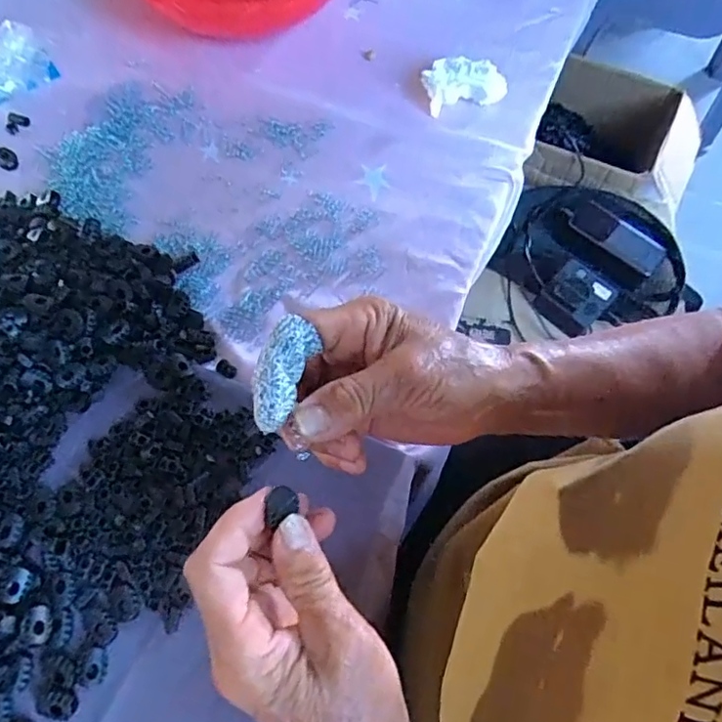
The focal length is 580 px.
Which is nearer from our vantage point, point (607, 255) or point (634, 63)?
point (607, 255)

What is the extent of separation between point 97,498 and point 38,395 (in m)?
0.09

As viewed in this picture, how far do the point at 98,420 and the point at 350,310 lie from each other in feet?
0.76

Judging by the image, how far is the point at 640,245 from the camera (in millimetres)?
820

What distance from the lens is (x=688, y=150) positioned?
1040mm

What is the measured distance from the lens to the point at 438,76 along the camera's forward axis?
1.736 ft

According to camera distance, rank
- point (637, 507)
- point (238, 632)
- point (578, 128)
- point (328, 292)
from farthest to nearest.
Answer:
point (578, 128) > point (328, 292) > point (637, 507) > point (238, 632)

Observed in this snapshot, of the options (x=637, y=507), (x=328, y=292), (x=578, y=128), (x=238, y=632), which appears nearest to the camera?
(x=238, y=632)

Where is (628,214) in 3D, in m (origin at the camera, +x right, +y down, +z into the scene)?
(0.378, -0.209, 0.846)

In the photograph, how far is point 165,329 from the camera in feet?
1.39

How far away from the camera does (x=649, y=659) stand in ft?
0.69

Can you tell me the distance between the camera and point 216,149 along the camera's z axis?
1.694 ft

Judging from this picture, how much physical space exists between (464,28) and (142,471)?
51.6 cm

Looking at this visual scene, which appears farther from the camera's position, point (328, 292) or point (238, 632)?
point (328, 292)

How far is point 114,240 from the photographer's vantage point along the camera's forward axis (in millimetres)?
443

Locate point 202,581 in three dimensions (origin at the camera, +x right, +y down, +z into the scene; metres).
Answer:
(-0.061, 0.085, 0.217)

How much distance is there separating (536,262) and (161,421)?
2.053 ft

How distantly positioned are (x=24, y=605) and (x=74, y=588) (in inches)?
1.13

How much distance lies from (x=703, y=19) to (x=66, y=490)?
1.08 meters

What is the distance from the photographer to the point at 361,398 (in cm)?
24.4

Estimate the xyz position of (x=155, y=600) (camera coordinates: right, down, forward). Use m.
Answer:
(-0.128, 0.149, 0.352)

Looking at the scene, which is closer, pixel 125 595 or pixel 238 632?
pixel 238 632

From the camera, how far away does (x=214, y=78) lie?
1.813 ft
